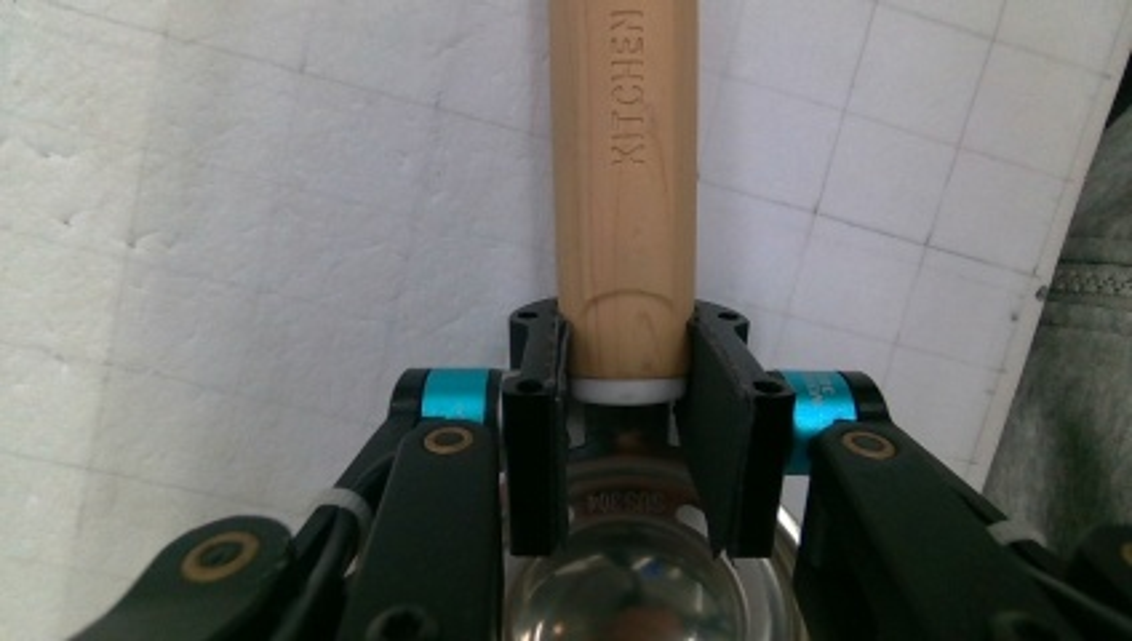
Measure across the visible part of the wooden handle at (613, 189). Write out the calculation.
Actual size ≈ 1.9 cm
Opposite edges: (556, 189), (695, 189)
Apparent size = 695 − 556 = 139 px
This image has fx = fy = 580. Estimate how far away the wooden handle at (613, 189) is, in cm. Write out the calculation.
Depth = focal length × actual size ÷ apparent size = 580 × 1.9 ÷ 139 = 7.9 cm
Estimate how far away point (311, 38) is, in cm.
10.0
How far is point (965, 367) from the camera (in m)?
0.116
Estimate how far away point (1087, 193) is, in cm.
16.5
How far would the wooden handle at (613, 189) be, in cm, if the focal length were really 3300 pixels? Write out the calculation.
Depth = focal length × actual size ÷ apparent size = 3300 × 1.9 ÷ 139 = 45.1 cm
